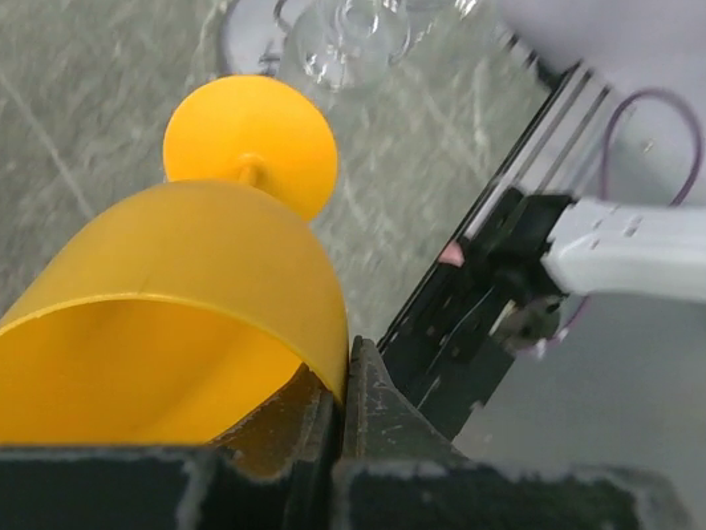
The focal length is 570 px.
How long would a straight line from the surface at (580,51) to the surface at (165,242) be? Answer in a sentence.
distance from the surface at (580,51) to the surface at (165,242) is roughly 26.9 inches
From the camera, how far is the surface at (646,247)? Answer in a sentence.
The picture puts the surface at (646,247) at a depth of 15.1 inches.
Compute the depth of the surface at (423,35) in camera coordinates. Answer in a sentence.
From the lens, the surface at (423,35) is about 24.7 inches away.
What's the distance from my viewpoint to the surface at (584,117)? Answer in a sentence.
The picture puts the surface at (584,117) at a depth of 26.6 inches.
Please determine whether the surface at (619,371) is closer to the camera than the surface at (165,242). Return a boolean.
False
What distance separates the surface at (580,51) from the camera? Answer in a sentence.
The z-distance from the camera to the surface at (580,51) is 26.5 inches.
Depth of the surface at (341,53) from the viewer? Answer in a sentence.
The estimated depth of the surface at (341,53) from the camera is 13.9 inches.
